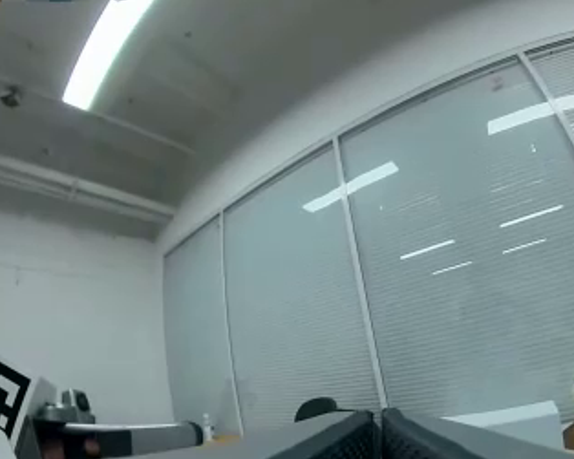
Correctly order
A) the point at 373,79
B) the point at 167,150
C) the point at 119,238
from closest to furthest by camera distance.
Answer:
the point at 373,79 < the point at 119,238 < the point at 167,150

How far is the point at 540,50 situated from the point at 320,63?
1558 millimetres

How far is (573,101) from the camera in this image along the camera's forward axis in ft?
2.63

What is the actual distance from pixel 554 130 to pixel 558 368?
1.04 m

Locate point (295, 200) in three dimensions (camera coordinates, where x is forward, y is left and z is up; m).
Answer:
(1.820, -0.049, 0.188)

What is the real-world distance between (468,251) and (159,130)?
337.4cm

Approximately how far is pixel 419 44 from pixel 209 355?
2.64 metres

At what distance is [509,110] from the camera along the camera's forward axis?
3.345ft

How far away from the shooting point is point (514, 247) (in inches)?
34.03

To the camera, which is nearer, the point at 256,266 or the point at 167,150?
the point at 256,266

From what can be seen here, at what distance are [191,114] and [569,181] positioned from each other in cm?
338.0

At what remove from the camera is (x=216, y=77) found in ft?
9.20

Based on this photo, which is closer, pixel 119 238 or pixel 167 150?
pixel 119 238

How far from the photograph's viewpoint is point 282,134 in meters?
2.12

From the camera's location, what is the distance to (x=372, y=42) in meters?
1.80

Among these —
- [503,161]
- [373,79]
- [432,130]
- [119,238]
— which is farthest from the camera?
[119,238]

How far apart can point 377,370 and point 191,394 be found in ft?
5.87

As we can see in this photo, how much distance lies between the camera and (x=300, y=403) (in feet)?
4.54

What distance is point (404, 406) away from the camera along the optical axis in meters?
0.99

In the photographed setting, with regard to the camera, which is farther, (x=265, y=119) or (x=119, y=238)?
(x=119, y=238)

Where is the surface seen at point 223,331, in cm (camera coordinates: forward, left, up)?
(200.3, 48.6, -72.9)

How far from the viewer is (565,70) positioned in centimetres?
84.9

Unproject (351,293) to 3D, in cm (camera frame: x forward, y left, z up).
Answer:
(133.9, -31.7, -32.0)
